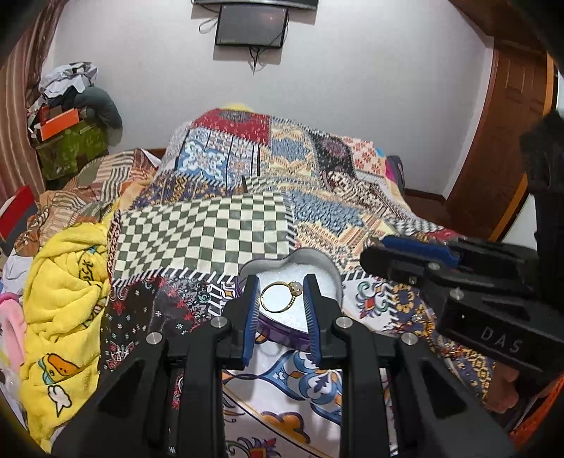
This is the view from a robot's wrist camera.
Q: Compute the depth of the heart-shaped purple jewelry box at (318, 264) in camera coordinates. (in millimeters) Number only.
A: 220
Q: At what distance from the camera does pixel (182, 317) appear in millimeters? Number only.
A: 178
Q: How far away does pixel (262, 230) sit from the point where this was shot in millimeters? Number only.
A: 263
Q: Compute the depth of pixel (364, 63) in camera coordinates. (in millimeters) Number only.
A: 1052
